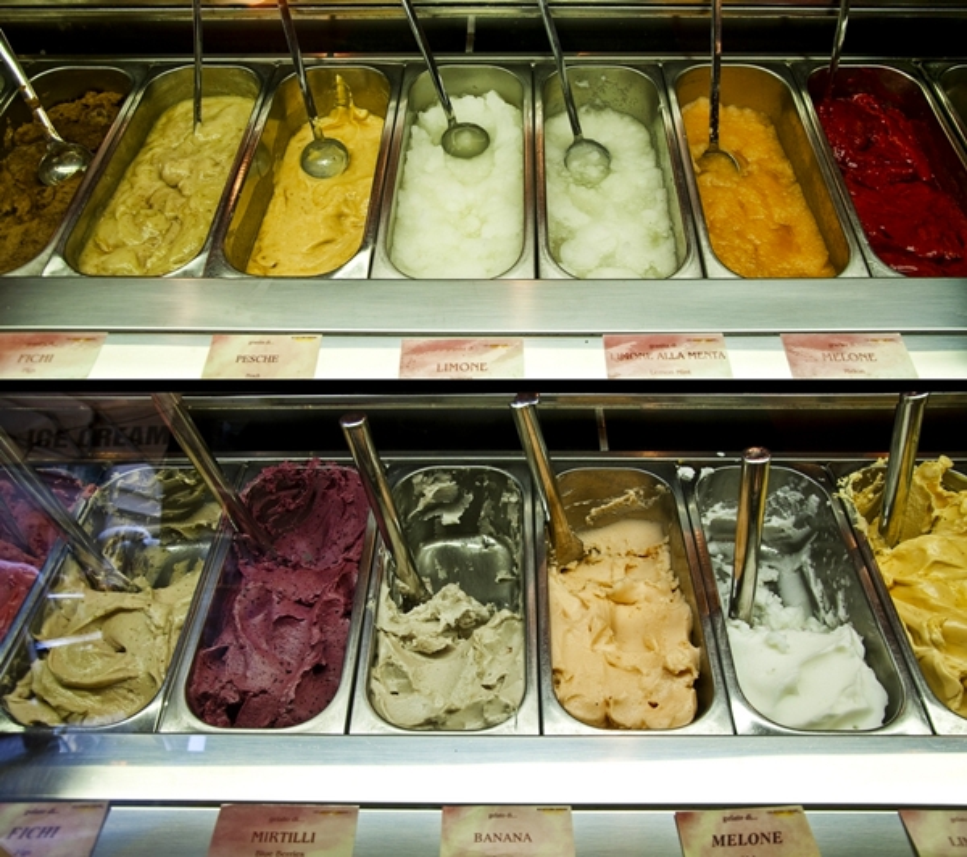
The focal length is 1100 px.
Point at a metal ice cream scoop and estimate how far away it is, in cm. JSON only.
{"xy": [382, 505], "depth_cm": 104.1}
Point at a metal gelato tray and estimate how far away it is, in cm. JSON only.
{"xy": [800, 585], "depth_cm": 117.8}
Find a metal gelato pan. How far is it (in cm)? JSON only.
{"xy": [460, 617], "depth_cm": 111.1}
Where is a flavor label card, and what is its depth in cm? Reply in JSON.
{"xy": [747, 833], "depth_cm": 88.0}
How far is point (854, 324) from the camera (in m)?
0.942
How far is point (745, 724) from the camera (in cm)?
96.5
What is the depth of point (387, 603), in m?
1.111
